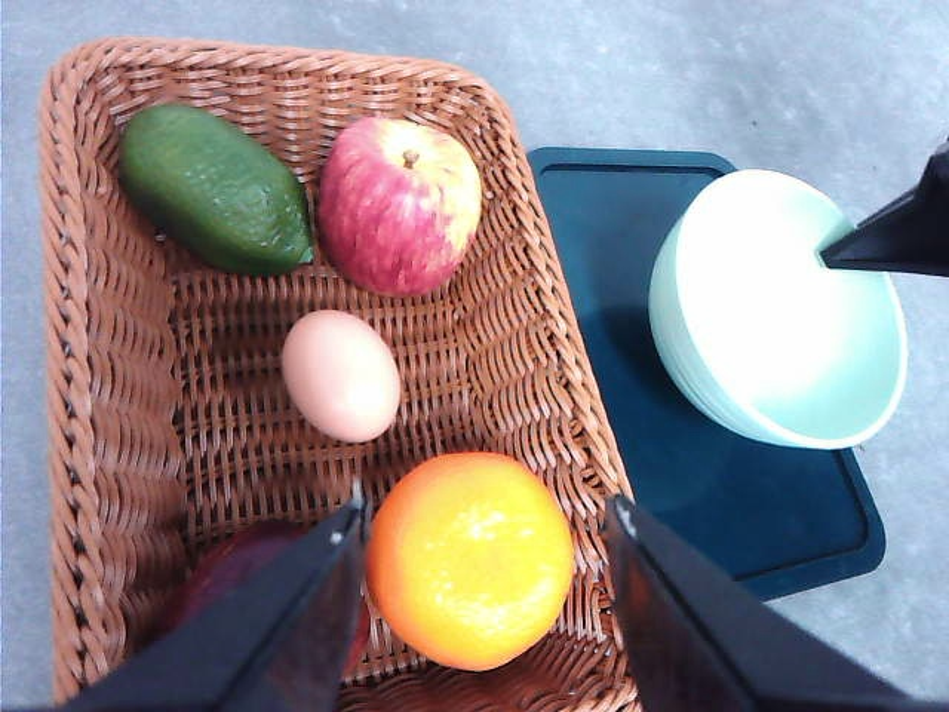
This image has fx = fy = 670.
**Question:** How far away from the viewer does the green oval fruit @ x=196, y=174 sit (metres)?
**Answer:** Approx. 0.263 metres

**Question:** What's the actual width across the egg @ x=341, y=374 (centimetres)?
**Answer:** Approx. 5.6 centimetres

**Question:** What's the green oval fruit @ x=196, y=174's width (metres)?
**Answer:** Approx. 0.052 metres

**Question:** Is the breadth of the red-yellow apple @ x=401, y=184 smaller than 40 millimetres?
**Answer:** No

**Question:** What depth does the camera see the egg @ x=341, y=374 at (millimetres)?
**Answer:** Approx. 264 millimetres

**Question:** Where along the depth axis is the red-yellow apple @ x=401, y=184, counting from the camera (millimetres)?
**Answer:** Approx. 270 millimetres

